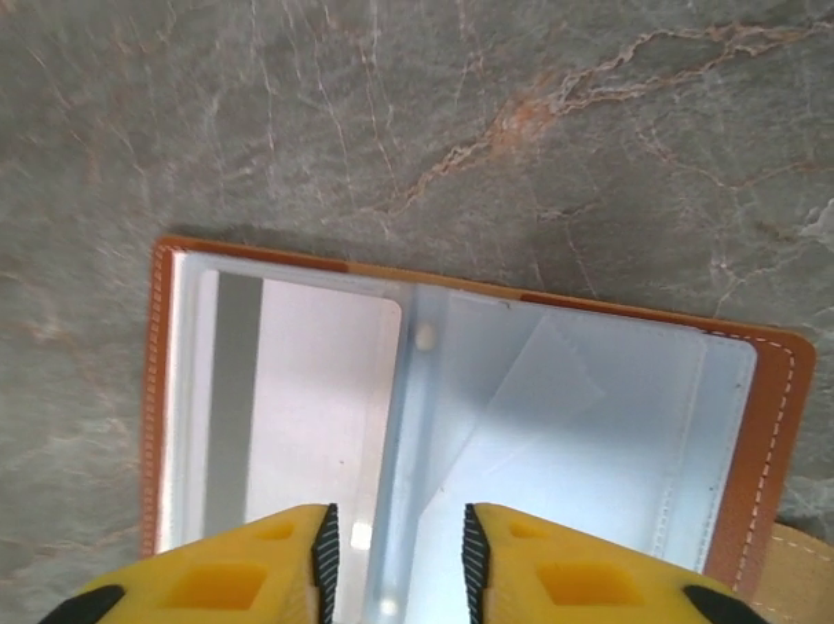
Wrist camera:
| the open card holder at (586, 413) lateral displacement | right by 4.0 centimetres |
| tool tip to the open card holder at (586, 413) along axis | 2.7 centimetres |
